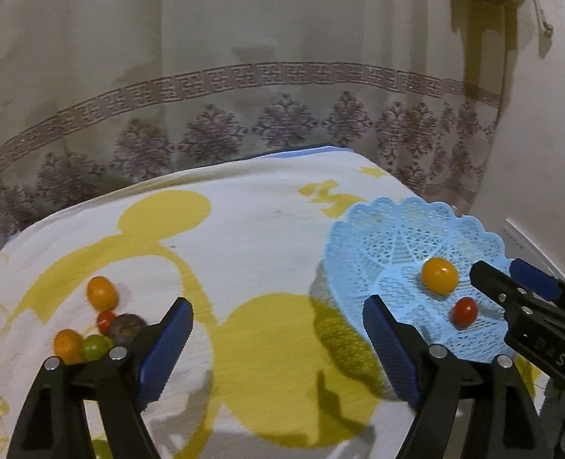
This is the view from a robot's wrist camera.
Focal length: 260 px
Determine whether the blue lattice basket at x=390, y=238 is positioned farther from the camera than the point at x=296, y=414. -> Yes.
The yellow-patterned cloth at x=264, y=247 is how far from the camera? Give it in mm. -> 302mm.
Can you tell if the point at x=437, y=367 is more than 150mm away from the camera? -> No.
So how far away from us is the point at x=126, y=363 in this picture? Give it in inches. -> 2.5in.
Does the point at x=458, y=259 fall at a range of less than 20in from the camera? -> Yes.
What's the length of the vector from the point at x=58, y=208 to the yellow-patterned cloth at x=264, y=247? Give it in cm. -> 49.2cm.
